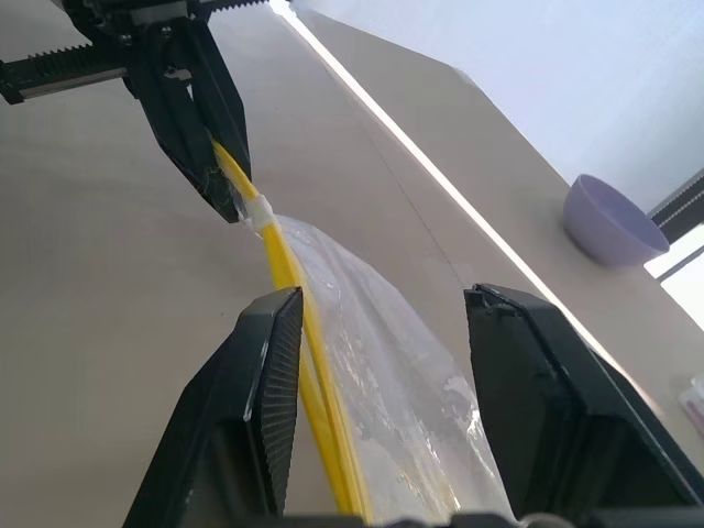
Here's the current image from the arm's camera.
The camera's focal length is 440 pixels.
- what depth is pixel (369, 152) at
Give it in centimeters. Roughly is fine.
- 43 cm
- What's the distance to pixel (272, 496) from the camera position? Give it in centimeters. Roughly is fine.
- 7 cm
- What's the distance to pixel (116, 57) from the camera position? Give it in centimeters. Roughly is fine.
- 16 cm
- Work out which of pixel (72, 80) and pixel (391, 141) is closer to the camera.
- pixel (72, 80)
